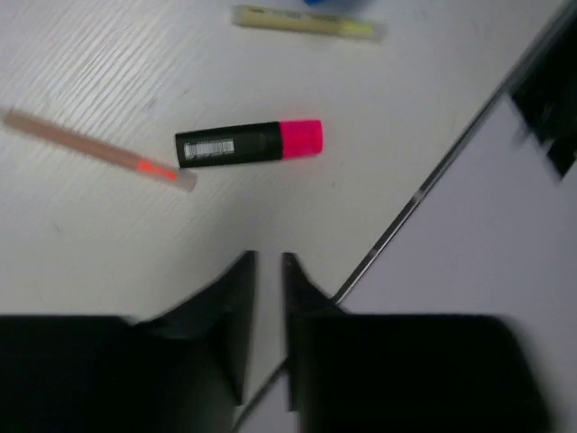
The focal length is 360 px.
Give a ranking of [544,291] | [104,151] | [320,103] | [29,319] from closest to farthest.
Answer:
1. [29,319]
2. [104,151]
3. [320,103]
4. [544,291]

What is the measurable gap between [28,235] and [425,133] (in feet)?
1.023

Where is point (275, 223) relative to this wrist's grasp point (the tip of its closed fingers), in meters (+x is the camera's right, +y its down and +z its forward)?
(0.000, -0.014, 0.129)

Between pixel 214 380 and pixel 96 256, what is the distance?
0.213 metres

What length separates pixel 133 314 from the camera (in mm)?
258

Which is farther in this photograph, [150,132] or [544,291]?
[544,291]

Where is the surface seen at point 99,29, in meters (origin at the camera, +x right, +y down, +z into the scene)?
(-0.113, -0.118, 0.218)

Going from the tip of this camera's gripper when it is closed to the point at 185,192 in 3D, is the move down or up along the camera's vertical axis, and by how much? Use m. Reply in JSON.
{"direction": "up", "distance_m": 0.036}

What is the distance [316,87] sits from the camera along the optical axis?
0.267 meters

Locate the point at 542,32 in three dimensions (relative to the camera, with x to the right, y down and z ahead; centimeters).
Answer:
(24.0, -17.2, 32.2)

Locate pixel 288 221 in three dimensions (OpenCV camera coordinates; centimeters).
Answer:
(0.6, 0.1, 28.1)

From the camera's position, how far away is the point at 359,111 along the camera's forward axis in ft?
0.924

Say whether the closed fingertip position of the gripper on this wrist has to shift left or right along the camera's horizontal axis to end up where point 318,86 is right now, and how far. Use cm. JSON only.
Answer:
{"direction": "right", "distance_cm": 3.3}

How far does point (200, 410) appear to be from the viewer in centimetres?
6.4

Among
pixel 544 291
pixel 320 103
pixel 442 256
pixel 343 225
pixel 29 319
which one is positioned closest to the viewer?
pixel 29 319

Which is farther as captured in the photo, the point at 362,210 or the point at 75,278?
the point at 362,210

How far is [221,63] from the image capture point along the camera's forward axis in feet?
0.798

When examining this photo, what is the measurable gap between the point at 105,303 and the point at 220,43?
198 mm

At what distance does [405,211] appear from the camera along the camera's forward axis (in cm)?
31.4

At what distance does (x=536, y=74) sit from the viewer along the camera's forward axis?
1.065ft

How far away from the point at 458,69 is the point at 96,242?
1.052ft

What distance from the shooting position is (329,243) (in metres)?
0.297

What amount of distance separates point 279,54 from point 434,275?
0.241 metres

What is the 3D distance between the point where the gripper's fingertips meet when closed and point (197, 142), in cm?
12.4

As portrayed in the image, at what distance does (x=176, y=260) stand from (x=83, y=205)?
0.072m

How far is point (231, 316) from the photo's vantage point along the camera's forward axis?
82mm

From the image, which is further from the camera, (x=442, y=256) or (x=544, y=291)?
(x=544, y=291)
